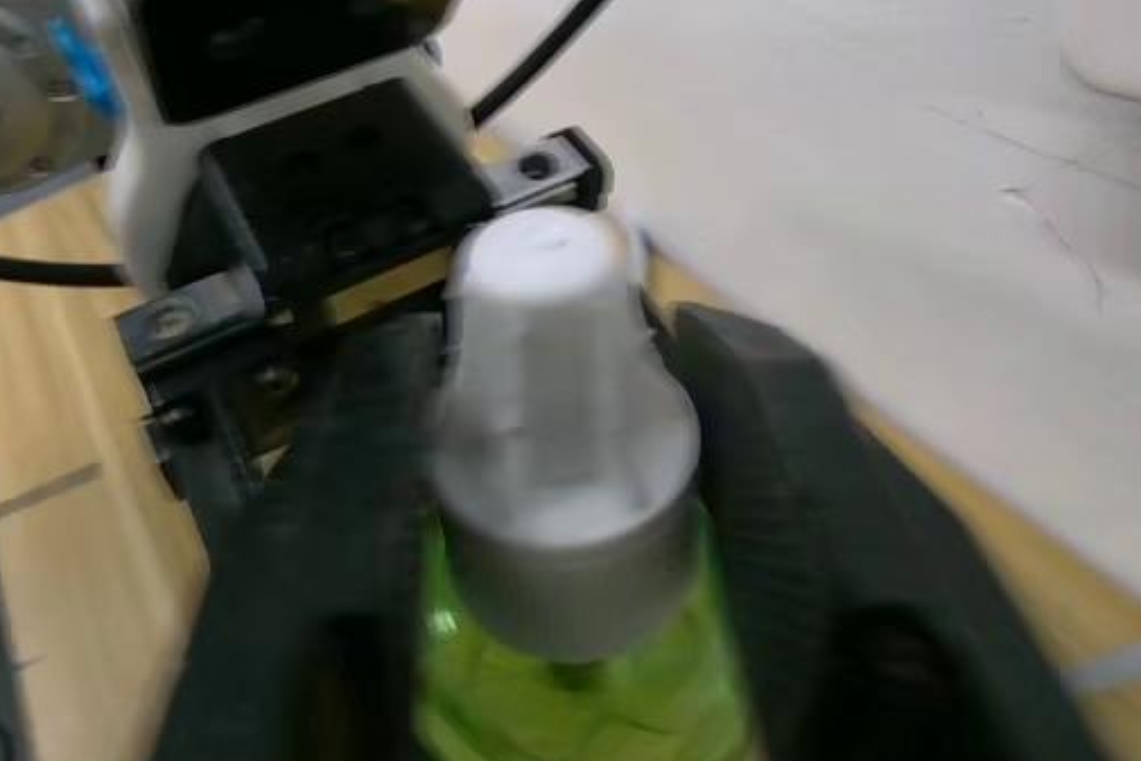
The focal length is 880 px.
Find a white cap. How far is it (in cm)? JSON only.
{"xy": [568, 432], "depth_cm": 8.4}
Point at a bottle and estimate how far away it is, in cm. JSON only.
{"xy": [613, 590], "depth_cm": 8.3}
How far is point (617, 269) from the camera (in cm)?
8.3
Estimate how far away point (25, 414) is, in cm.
41.2
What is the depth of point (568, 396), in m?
0.084
